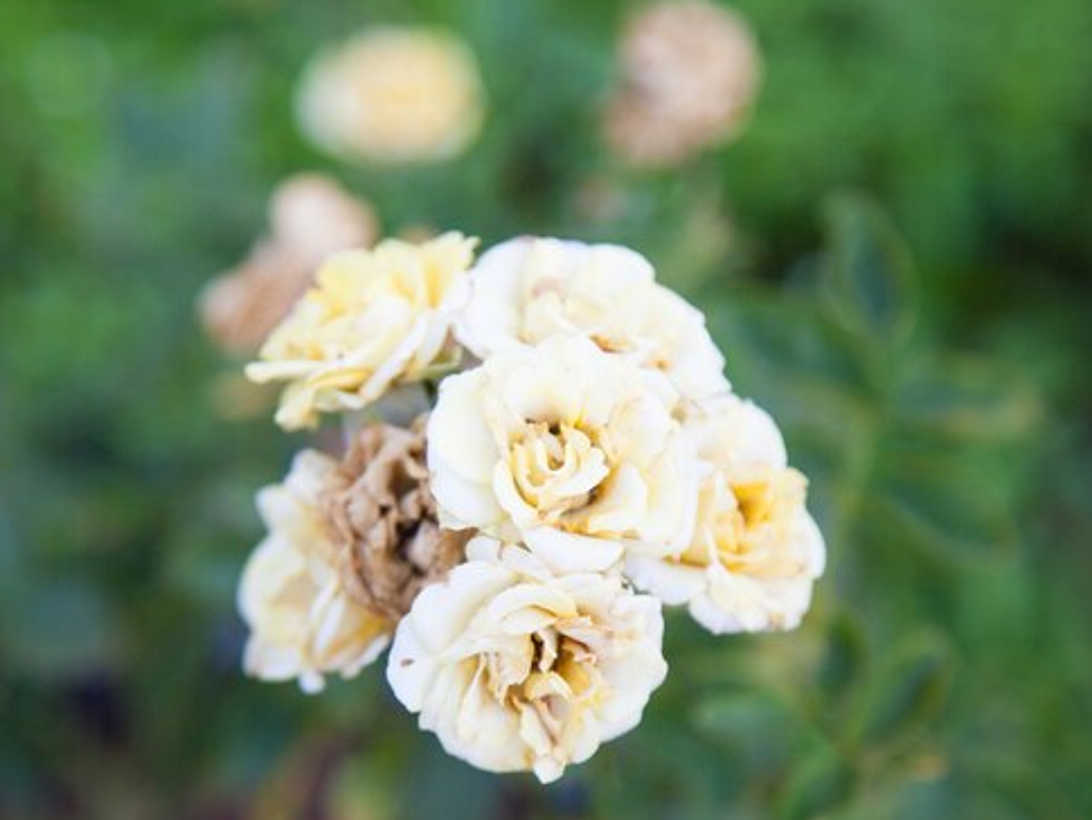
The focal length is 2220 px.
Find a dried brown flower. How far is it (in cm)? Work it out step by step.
Pixel: (388, 521)
Edge pixels: (377, 424), (399, 618)
Span in pixels = sqrt((399 - 377)^2 + (618 - 424)^2) = 195 px
Physical span ≈ 3.5 cm
Distance from the camera = focal length * physical span / span in pixels = 2220 * 3.5 / 195 = 39.8 cm
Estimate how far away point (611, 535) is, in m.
0.383
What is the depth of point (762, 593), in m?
0.405
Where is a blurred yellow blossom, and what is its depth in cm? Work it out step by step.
Pixel: (365, 327)
Edge pixels: (278, 408), (471, 244)
Span in pixels = sqrt((471 - 278)^2 + (408 - 244)^2) = 253 px
Physical span ≈ 4.7 cm
Distance from the camera = focal length * physical span / span in pixels = 2220 * 4.7 / 253 = 41.2 cm
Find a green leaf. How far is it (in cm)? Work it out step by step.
Pixel: (867, 273)
Edge pixels: (845, 197), (890, 350)
Span in pixels = sqrt((890 - 845)^2 + (350 - 197)^2) = 159 px
Physical span ≈ 3.9 cm
Distance from the camera = focal length * physical span / span in pixels = 2220 * 3.9 / 159 = 54.5 cm
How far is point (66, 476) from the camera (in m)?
0.687
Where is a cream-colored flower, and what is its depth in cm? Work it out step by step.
Pixel: (527, 661)
Edge pixels: (390, 658), (665, 663)
Span in pixels = sqrt((665 - 390)^2 + (663 - 658)^2) = 275 px
Physical span ≈ 4.7 cm
Distance from the camera = focal length * physical span / span in pixels = 2220 * 4.7 / 275 = 37.9 cm
